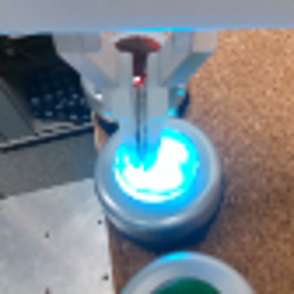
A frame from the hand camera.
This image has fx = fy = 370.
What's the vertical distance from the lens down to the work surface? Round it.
20 centimetres
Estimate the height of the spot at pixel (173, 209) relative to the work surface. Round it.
4 centimetres
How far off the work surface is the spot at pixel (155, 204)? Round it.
4 centimetres
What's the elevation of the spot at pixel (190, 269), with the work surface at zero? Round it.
3 centimetres
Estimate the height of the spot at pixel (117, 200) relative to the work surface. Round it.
4 centimetres
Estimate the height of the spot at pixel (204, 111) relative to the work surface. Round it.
0 centimetres
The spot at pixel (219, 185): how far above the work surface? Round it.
3 centimetres
